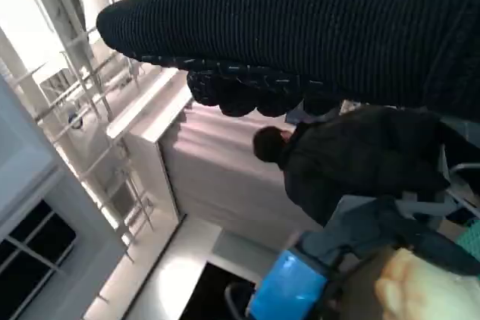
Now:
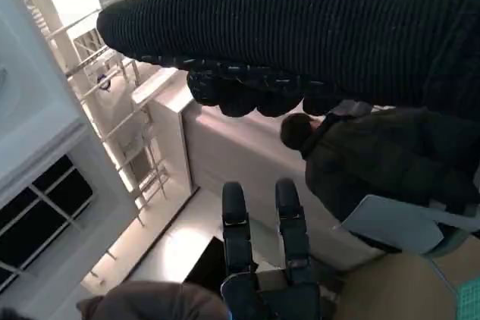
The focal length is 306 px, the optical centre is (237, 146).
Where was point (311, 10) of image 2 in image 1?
on the gripper
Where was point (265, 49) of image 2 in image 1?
on the gripper
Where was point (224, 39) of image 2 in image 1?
on the gripper
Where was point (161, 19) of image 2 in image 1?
on the gripper
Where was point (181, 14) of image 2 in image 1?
on the gripper
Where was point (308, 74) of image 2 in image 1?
on the gripper
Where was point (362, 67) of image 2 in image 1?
on the gripper
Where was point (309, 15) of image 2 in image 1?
on the gripper
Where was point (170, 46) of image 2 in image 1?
on the gripper
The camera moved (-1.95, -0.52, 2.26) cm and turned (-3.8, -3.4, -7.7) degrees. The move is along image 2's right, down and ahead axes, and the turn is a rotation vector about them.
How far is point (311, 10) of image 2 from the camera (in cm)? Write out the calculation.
Same point in image 1: it moves with the camera, so can't triangulate
Depth ~ 6.2 cm
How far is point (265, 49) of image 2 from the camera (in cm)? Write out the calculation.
Same point in image 1: it moves with the camera, so can't triangulate
Depth ~ 6.8 cm
